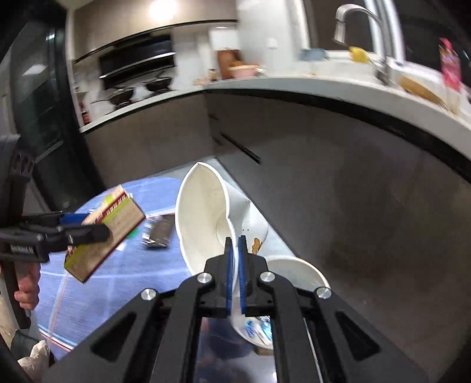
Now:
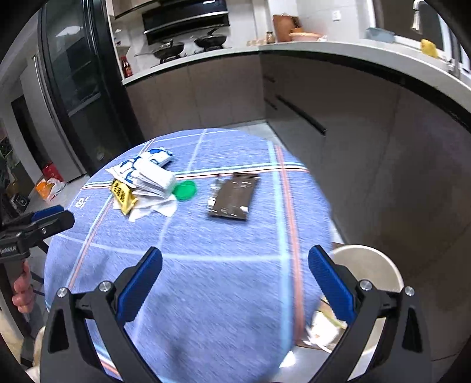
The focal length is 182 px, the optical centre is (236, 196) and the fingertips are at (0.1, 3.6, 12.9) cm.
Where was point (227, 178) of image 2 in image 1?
[157, 219]
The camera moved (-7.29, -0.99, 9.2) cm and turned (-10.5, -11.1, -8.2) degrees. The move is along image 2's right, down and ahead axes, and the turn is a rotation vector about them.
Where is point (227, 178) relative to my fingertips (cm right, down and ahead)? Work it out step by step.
Same point in image 1: (157, 219)
Lens distortion: too large to triangulate
Depth ≈ 26.2 cm
Right of the camera = (x − centre x) × depth ÷ focal length = (227 − 236) × 26.2 ÷ 182 = -1.3 cm
Down from the camera = (y − centre y) × depth ÷ focal length = (178 − 196) × 26.2 ÷ 182 = -2.6 cm
From the fingertips = (right, down, depth) − fingertips = (-1.3, -2.6, 26.2) − (0.1, 3.6, 12.9) = (-1.4, -6.2, 13.3) cm
Is that point where the fingertips would close? no
